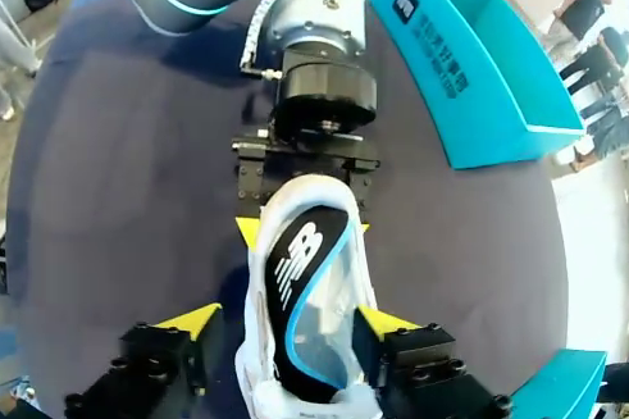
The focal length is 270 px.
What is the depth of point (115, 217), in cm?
25.5
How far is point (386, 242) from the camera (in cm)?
28.7
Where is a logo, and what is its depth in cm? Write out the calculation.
Location: (304, 246)
Edges: (278, 291), (314, 227)
Apparent span = √((314 − 278)² + (291 − 227)²) = 73 px
Physical span ≈ 5.0 cm
Distance from the camera = focal length × physical span / apparent span = 270 × 5.0 / 73 = 18.5 cm
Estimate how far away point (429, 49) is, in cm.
29.6
